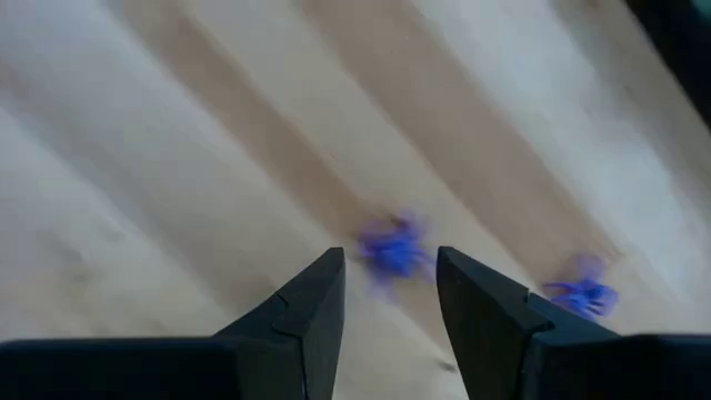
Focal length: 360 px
[INFO] forward reach from the fingertips to the purple spider at (396, 257): 2.3 cm
